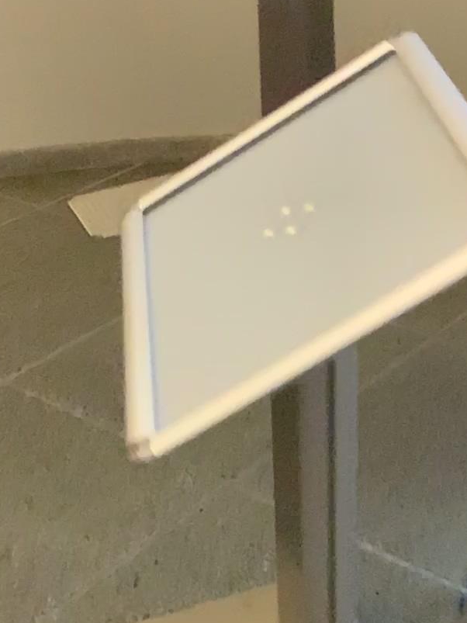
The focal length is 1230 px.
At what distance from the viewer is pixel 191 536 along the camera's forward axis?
2242 millimetres

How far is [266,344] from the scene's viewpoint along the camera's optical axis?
34.6 inches

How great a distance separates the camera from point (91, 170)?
3871mm

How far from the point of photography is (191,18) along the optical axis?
3771mm

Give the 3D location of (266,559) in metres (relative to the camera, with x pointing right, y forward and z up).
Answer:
(0.06, 2.17, -0.44)

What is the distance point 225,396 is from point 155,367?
94 millimetres

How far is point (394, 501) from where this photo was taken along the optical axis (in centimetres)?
229

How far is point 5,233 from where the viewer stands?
3511 millimetres

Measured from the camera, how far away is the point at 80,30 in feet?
12.3

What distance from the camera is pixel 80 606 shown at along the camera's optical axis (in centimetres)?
209

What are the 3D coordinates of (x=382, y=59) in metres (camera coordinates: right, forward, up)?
(0.13, 1.14, 0.22)

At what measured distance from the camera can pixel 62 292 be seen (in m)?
3.16

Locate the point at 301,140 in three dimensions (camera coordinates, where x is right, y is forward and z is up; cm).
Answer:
(6, 113, 15)
